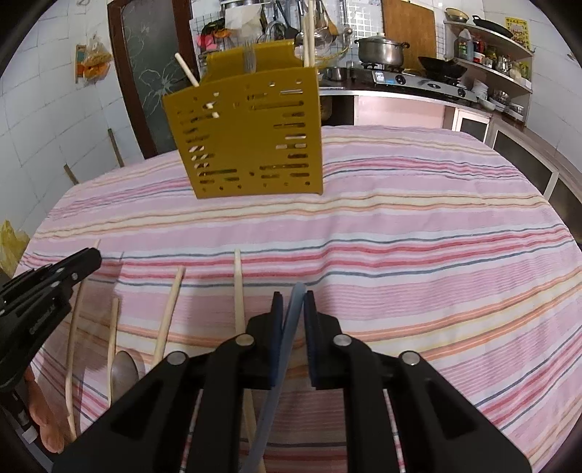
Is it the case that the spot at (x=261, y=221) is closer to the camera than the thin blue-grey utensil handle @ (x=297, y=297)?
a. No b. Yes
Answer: a.
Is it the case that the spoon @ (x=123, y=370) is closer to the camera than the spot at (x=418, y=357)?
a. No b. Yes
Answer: a.
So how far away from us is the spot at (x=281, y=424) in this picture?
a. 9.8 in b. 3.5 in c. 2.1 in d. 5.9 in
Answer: b.
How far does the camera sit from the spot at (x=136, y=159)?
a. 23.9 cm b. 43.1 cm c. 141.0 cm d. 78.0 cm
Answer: c.
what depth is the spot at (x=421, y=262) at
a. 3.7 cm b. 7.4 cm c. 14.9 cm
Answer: c.
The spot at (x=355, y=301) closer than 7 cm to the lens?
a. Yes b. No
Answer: b.
